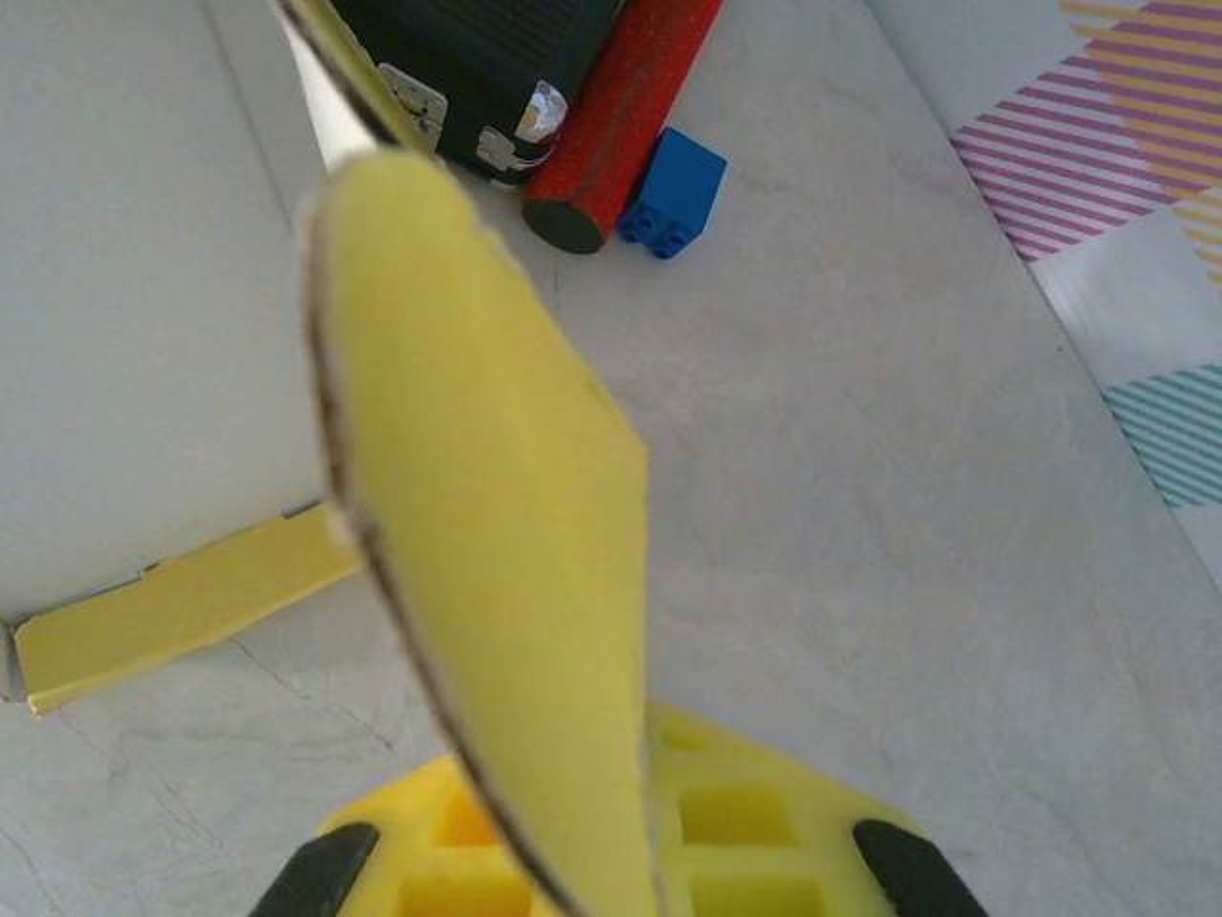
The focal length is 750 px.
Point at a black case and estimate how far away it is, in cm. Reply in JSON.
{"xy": [485, 71], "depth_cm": 25.8}
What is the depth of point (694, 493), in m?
0.34
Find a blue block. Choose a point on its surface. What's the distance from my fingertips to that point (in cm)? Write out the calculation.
Where the fingertips would meet: pixel (614, 744), depth ≈ 9.3 cm
Blue block: pixel (663, 218), depth ≈ 31.9 cm
Forward = object depth - fingertip depth = 31.9 - 9.3 = 22.6 cm
Right of the fingertips ≈ 2.5 cm
Down from the fingertips ≈ -13.8 cm
Straight-line distance = sqrt(forward^2 + right^2 + down^2) = sqrt(22.6^2 + 2.5^2 + (-13.8)^2) = 26.6 cm
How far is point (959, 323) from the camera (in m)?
0.41
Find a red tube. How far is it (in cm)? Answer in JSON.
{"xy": [579, 191], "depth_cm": 29.5}
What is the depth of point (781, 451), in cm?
36.0
